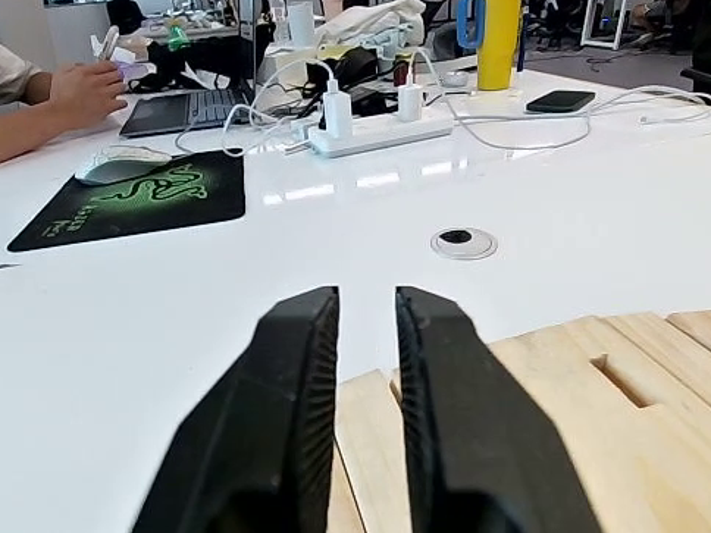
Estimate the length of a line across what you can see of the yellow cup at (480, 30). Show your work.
Actual size ≈ 11.6 cm
Edge pixels: (458, 28), (517, 34)
Size in pixels = √((517 - 458)² + (34 - 28)²) = 59 px
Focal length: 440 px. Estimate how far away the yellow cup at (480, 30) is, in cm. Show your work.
Depth = focal length · actual size / size in pixels = 440 · 11.6 / 59 = 86.5 cm
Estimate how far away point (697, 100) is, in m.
0.74
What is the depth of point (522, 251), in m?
0.39
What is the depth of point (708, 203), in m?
0.44
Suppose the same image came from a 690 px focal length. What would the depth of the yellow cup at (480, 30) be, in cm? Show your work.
Depth = focal length · actual size / size in pixels = 690 · 11.6 / 59 = 135.7 cm
